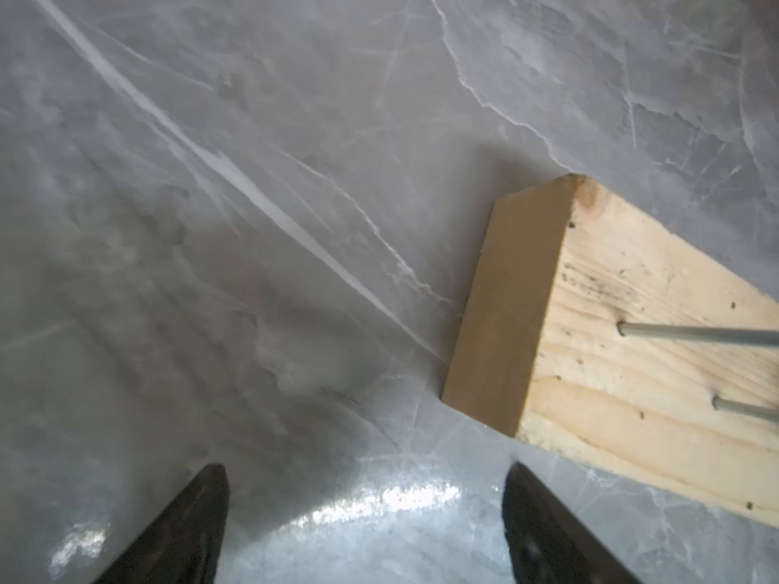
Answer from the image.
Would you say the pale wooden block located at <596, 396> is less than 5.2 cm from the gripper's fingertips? no
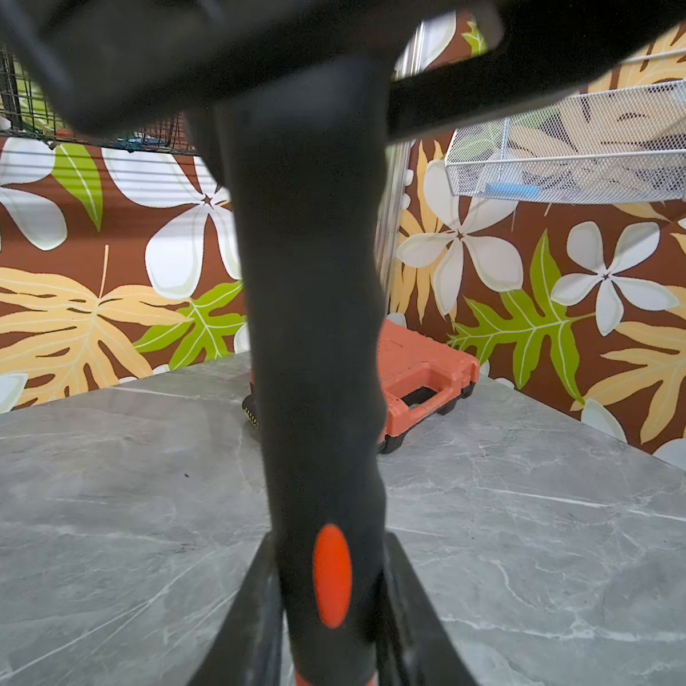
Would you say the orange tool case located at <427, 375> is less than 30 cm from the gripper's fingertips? no
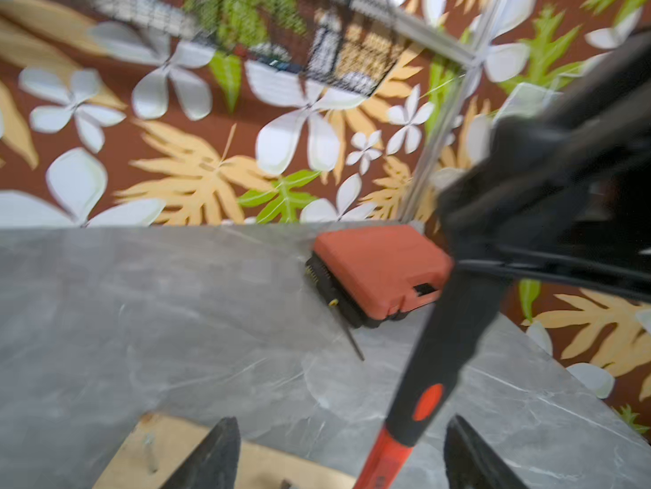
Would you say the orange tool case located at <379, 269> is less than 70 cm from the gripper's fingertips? yes
